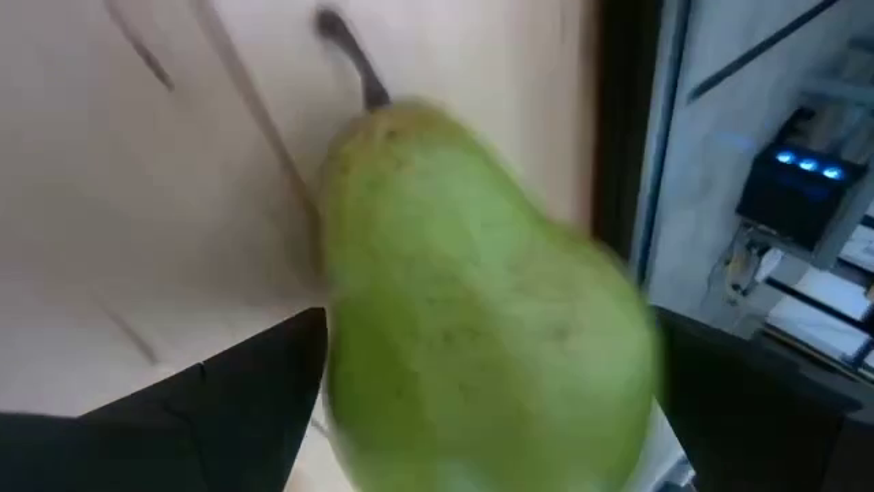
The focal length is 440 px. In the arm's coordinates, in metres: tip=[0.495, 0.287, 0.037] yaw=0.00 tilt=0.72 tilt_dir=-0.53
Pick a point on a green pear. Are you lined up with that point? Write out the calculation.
Green pear: pixel (477, 328)
Going straight down, the gripper lands at: (481, 327)
Error right in the image ~ -0.017 m
Error up in the image ~ 0.027 m
Image right, in the arm's axes = (cos(yaw), sin(yaw)) = (cos(0.00), sin(0.00)) = (1.000, 0.000)
Image up, in the arm's axes = (-sin(yaw), cos(yaw)) = (0.000, 1.000)
Move = error right * image right + error up * image up = -0.017 * (1.000, 0.000) + 0.027 * (0.000, 1.000) = (-0.017, 0.027) m
Goal = tip + move = (0.495, 0.287) + (-0.017, 0.027) = (0.478, 0.314) m
Length of the move = sqrt((-0.017)**2 + 0.027**2) = 0.032 m
Lined up (within 0.02 m)? 0.032 >= 0.02, so no
